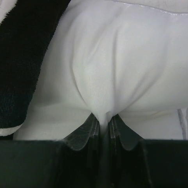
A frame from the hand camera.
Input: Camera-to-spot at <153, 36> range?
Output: About 0.176 m from the camera.
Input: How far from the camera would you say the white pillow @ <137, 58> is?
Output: That's 0.170 m.
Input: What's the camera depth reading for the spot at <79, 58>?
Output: Around 0.178 m.
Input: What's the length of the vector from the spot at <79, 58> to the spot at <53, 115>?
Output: Just about 0.070 m.
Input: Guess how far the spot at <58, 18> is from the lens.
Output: Maybe 0.188 m.
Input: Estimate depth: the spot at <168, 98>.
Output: Maybe 0.172 m.
